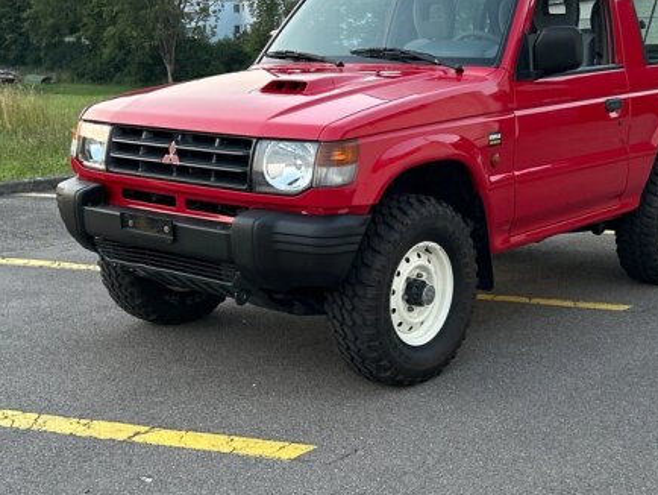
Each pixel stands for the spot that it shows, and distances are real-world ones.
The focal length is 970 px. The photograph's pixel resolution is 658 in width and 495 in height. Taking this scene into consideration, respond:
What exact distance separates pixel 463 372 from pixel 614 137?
185cm

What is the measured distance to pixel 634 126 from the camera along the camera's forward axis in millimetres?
5882

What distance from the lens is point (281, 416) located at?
170 inches

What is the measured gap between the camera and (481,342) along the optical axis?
5.38 m

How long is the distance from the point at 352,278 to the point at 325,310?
23cm

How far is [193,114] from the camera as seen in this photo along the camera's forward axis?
4454 mm

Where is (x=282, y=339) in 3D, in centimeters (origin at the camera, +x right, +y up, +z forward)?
(-26, -51, 545)

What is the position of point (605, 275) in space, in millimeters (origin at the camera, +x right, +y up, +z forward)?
(2007, -205, 6956)

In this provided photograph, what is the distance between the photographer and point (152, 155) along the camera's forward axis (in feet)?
15.0

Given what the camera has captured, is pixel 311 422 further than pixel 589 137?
No

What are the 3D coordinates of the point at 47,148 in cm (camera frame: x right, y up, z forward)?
(-395, 140, 1386)

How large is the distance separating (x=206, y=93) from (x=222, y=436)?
5.46 feet

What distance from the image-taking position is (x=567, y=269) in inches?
282

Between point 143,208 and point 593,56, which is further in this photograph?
point 593,56

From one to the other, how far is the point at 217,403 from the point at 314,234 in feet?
3.23

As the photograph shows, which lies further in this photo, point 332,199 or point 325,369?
point 325,369

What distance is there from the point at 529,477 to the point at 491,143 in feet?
5.93

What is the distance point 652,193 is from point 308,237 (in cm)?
312

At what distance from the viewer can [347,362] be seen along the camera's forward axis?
4542mm

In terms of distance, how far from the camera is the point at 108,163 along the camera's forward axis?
4.75 m

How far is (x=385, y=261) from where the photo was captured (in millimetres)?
4317
